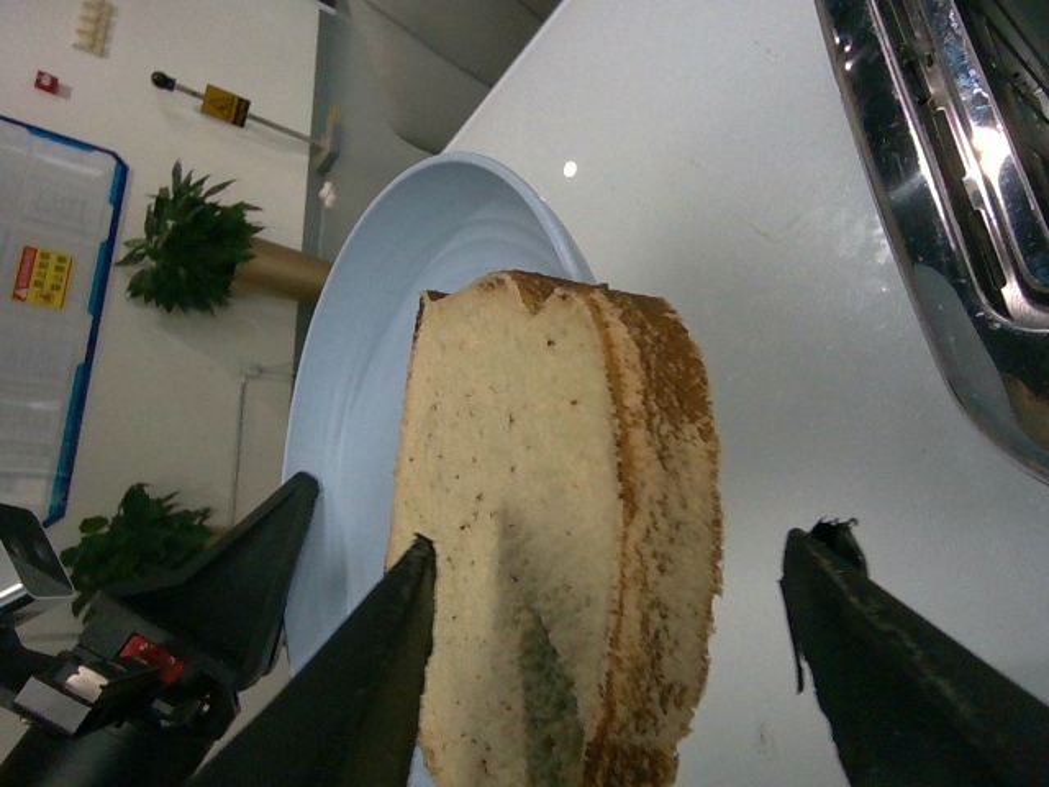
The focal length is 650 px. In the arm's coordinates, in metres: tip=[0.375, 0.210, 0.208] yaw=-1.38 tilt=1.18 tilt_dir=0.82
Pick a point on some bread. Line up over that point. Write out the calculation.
Bread: pixel (558, 477)
Where the gripper would land: (577, 547)
Offset right in the image ≈ 0.000 m
Offset up in the image ≈ 0.010 m
Image right, in the arm's axes = (cos(yaw), sin(yaw)) = (cos(-1.38), sin(-1.38)) = (0.190, -0.982)
Image up, in the arm's axes = (-sin(yaw), cos(yaw)) = (0.982, 0.190)
Move = offset right × image right + offset up × image up = 0.000 × (0.190, -0.982) + 0.010 × (0.982, 0.190) = (0.010, 0.002) m
Goal = tip + move = (0.375, 0.210) + (0.010, 0.002) = (0.385, 0.212) m
Length of the move = √(0.010² + 0.002²) = 0.010 m
Lined up already (within 0.02 m)? 0.010 < 0.02, so yes
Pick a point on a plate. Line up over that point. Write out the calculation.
Plate: pixel (354, 379)
Where the gripper would land: (577, 547)
Offset right in the image ≈ -0.168 m
Offset up in the image ≈ 0.081 m
Image right, in the arm's axes = (cos(yaw), sin(yaw)) = (cos(-1.38), sin(-1.38)) = (0.190, -0.982)
Image up, in the arm's axes = (-sin(yaw), cos(yaw)) = (0.982, 0.190)
Move = offset right × image right + offset up × image up = -0.168 × (0.190, -0.982) + 0.081 × (0.982, 0.190) = (0.048, 0.180) m
Goal = tip + move = (0.375, 0.210) + (0.048, 0.180) = (0.423, 0.390) m
Length of the move = √(0.048² + 0.180²) = 0.186 m
Lined up already (within 0.02 m)? 0.186 ≥ 0.02, so no
